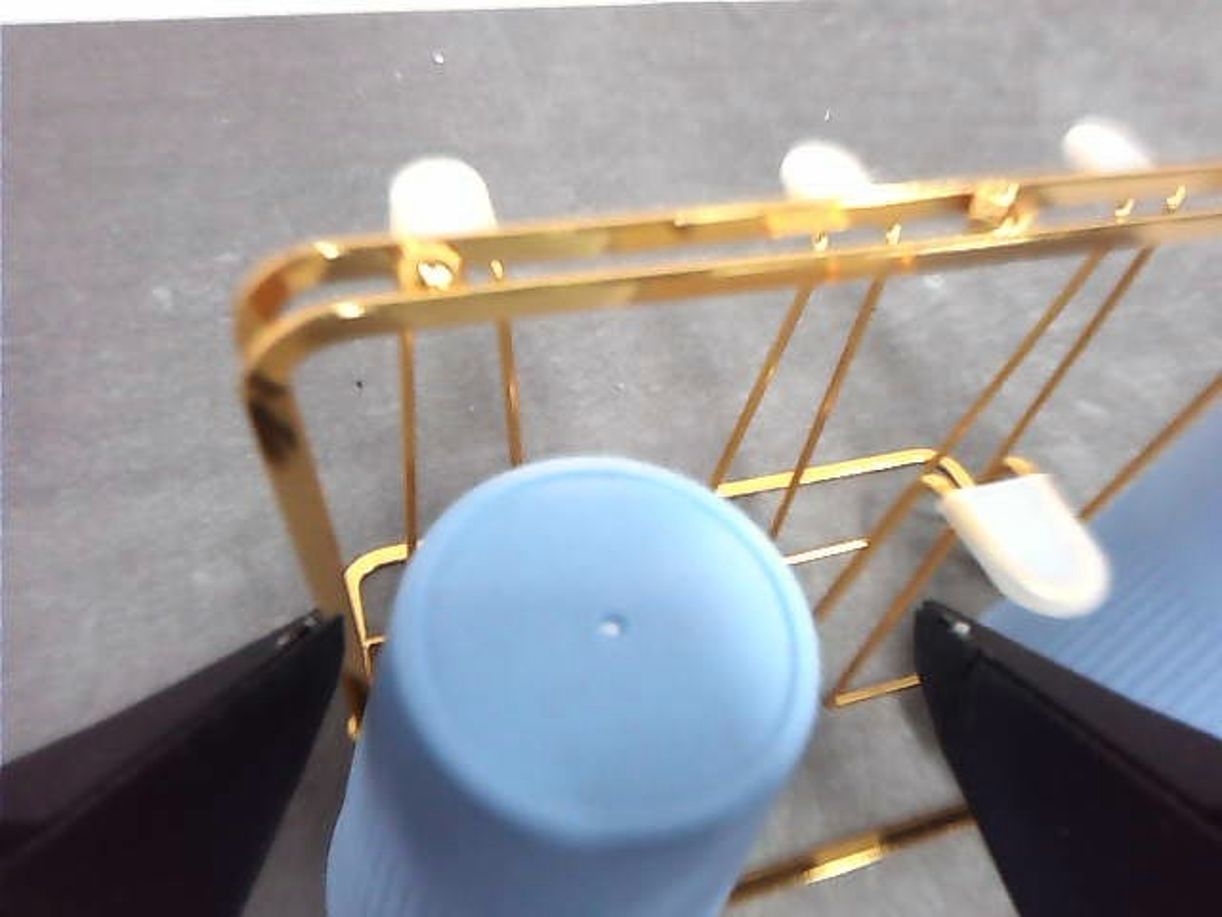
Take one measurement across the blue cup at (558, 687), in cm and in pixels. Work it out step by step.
Actual size: about 5.7 cm
Endpoints: (373, 687), (816, 687)
Apparent size = 816 - 373 = 443 px
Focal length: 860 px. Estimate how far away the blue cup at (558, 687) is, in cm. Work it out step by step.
Distance from the camera = focal length * actual size / apparent size = 860 * 5.7 / 443 = 11.1 cm
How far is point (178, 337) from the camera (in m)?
0.33
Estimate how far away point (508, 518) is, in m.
0.12
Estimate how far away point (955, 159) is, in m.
0.48
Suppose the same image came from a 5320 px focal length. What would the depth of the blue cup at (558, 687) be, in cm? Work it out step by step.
Distance from the camera = focal length * actual size / apparent size = 5320 * 5.7 / 443 = 68.5 cm
